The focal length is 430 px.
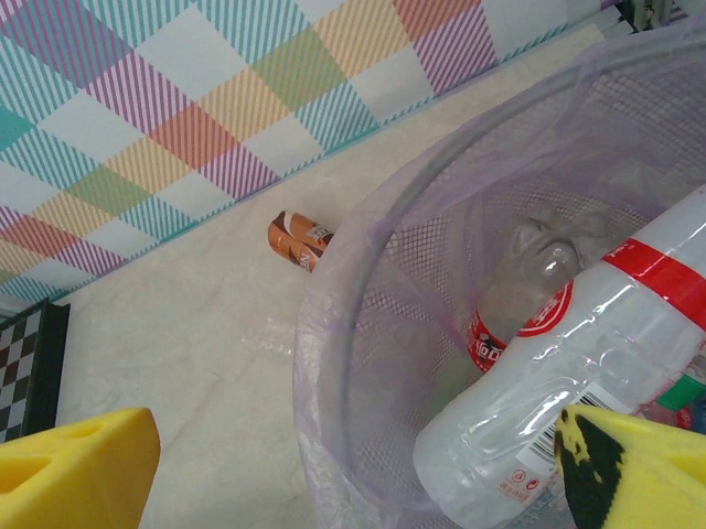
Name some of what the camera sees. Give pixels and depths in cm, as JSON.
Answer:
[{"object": "bin", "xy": [331, 352], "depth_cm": 17.3}]

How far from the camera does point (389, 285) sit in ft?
0.657

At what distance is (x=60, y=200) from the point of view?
64.5 centimetres

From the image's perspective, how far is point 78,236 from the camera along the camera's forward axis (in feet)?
2.375

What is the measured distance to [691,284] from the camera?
158mm

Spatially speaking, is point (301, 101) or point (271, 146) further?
point (271, 146)

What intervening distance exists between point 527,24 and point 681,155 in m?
0.415

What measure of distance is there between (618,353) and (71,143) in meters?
0.641

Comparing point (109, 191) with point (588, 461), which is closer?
point (588, 461)

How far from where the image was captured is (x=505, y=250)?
0.225 m

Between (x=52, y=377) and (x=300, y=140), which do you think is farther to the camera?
(x=52, y=377)

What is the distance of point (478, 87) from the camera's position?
55.0 centimetres

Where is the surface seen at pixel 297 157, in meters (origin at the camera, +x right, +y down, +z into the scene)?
(-0.076, -0.164, 0.650)

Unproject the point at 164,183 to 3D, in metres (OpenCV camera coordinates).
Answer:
(-0.276, -0.125, 0.652)

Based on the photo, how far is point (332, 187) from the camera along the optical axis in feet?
1.984

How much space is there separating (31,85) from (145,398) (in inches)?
16.90

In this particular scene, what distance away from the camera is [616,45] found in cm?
17.1

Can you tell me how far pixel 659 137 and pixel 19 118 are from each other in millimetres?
636
